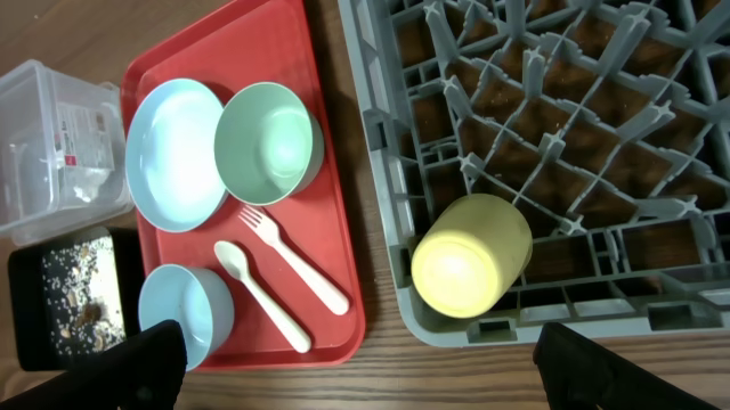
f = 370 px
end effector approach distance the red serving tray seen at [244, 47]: 38.8 cm
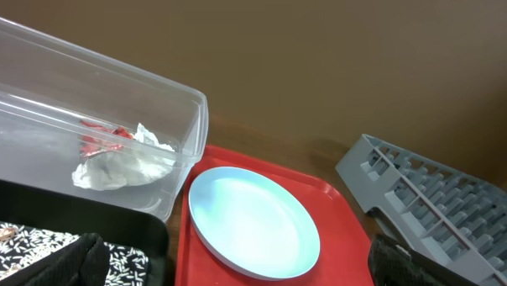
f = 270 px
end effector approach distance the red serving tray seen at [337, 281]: 16.5 cm
